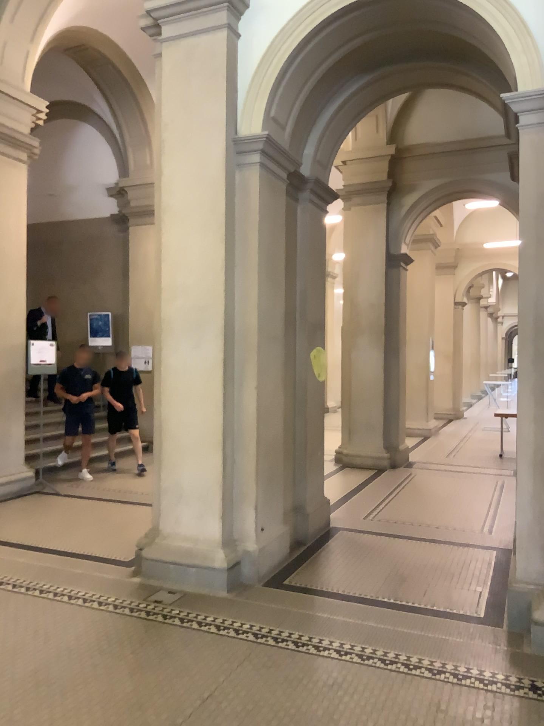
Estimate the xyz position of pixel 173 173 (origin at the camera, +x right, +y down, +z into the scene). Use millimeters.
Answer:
(-722, -1339, 4473)

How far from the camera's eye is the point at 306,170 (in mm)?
4855

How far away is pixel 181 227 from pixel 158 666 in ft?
9.34

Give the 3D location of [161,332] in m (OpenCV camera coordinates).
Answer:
(-0.82, -0.18, 4.58)

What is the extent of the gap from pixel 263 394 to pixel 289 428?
0.38 meters

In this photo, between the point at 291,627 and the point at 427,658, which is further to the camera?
the point at 291,627

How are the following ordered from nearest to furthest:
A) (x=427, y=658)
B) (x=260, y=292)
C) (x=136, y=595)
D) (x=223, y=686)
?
1. (x=223, y=686)
2. (x=427, y=658)
3. (x=136, y=595)
4. (x=260, y=292)

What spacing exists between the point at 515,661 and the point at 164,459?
2.58m

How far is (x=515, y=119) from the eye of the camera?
372 centimetres

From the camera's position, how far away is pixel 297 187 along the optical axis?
16.0ft

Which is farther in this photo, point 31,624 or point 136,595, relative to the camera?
point 136,595

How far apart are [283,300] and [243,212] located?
0.76 metres

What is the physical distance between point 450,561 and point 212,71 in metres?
4.06

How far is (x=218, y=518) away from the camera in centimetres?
437

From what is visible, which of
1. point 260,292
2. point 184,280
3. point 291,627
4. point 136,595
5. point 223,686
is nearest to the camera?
point 223,686

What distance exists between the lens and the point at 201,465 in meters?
4.35

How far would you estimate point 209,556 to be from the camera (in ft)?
14.2

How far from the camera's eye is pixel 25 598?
4.00 m

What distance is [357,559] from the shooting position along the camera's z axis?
15.7ft

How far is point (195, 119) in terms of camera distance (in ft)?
14.4

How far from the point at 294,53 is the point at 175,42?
0.91 m

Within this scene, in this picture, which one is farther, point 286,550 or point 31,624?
point 286,550

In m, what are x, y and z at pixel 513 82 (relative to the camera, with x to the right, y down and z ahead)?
(1.50, -1.69, 3.76)
